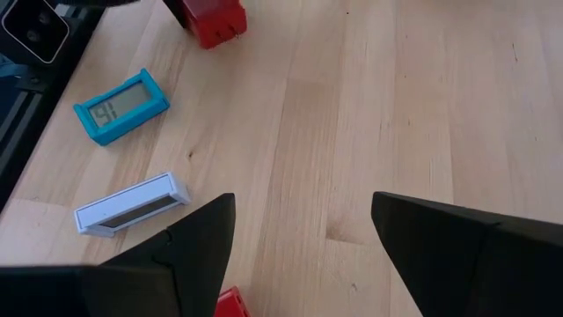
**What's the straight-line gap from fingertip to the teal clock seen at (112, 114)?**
189 mm.

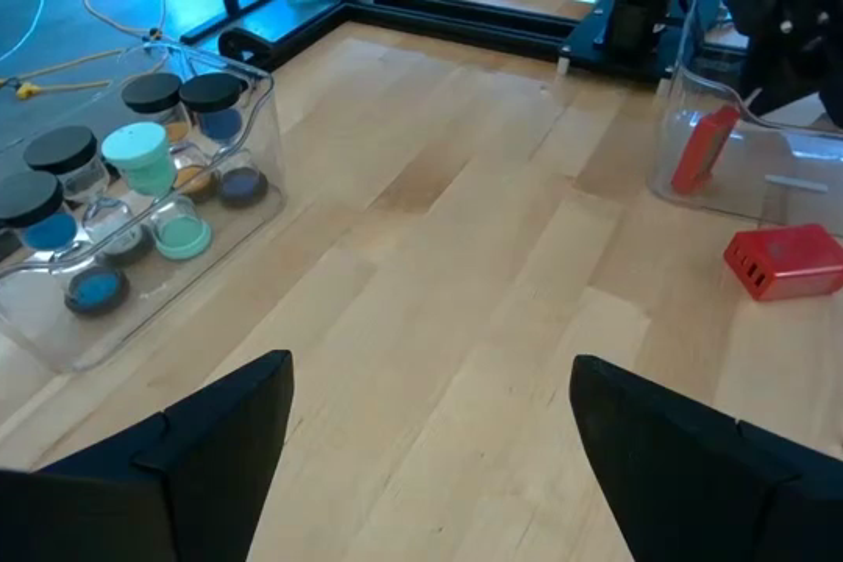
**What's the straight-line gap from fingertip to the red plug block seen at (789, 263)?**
343 mm.

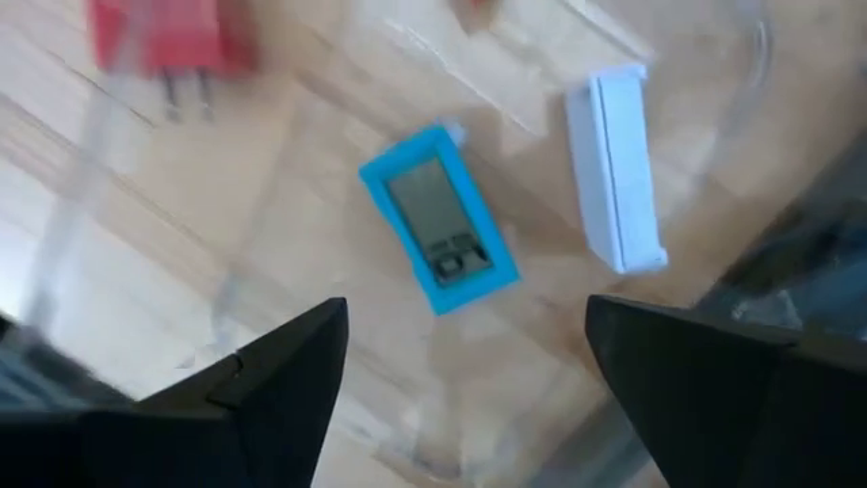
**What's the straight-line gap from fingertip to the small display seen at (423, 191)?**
65 mm.

